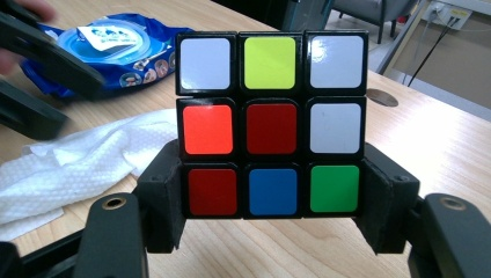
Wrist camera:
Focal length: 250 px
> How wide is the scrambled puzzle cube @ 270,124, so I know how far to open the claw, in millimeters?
57
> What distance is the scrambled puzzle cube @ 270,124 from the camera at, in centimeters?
7.7
